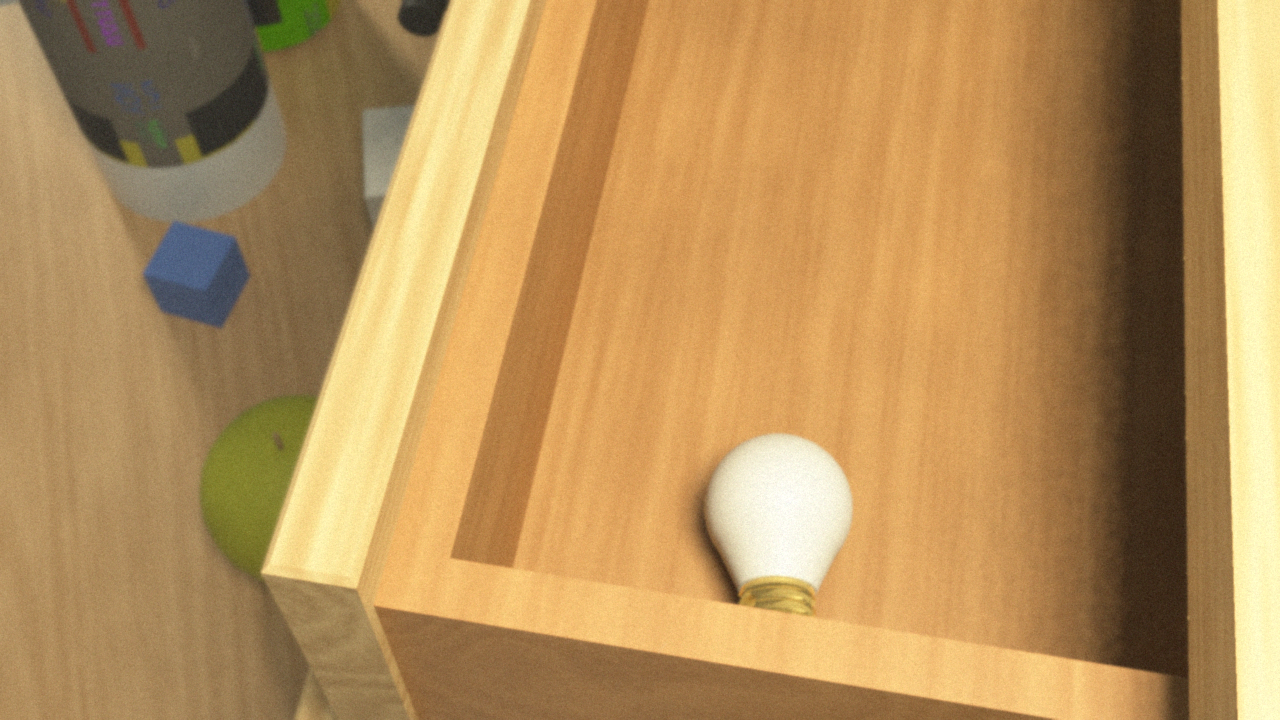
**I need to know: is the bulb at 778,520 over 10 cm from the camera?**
Yes

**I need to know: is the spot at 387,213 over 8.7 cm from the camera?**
Yes

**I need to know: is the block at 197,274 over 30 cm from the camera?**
Yes

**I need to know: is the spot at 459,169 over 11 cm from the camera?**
Yes

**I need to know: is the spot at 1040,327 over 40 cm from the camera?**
No

